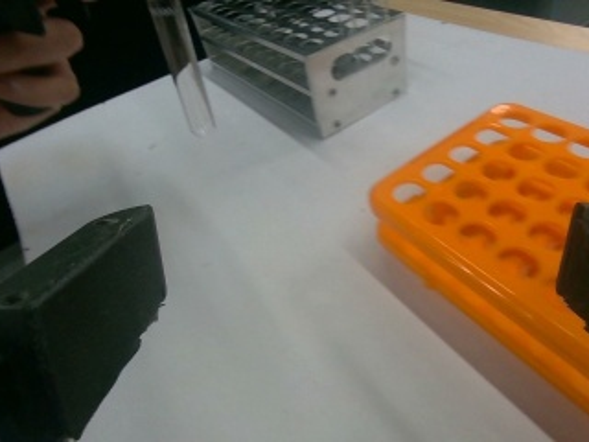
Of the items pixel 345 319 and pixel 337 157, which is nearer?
pixel 345 319

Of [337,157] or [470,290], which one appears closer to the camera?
[470,290]

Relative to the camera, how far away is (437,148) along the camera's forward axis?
9.04 inches

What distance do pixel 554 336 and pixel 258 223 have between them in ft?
0.653

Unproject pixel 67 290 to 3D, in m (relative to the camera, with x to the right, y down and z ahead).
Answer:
(-0.034, 0.010, 0.064)

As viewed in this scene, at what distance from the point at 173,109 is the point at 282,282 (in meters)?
0.282

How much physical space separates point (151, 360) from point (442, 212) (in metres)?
0.180

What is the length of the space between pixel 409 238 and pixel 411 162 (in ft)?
0.169

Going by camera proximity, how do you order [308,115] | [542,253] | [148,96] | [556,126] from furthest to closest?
[148,96] → [308,115] → [556,126] → [542,253]

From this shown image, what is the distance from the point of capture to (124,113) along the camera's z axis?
18.41 inches

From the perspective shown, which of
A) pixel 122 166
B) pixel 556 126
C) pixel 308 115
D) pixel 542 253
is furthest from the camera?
pixel 122 166

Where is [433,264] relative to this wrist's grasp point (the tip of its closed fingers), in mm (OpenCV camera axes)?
(51, 15, 85)

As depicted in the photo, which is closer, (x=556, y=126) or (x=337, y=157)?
(x=556, y=126)

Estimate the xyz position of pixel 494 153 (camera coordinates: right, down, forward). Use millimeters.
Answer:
(113, -38, 216)

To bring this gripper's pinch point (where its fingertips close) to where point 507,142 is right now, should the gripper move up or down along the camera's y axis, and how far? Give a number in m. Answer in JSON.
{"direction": "up", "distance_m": 0.052}

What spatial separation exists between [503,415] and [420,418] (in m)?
0.036

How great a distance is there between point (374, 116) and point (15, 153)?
0.381 meters

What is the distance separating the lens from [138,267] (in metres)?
0.080

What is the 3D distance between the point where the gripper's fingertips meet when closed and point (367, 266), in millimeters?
137

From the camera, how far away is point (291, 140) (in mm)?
357

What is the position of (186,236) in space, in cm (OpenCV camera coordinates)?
(-7.8, 1.1, 30.0)

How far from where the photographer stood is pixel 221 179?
1.116 ft

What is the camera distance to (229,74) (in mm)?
482

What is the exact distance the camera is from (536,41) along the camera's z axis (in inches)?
16.83

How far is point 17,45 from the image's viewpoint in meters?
0.220

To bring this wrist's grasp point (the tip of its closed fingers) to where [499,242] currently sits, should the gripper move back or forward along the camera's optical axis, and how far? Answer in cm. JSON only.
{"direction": "forward", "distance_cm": 6.3}

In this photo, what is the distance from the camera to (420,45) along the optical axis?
0.436 m
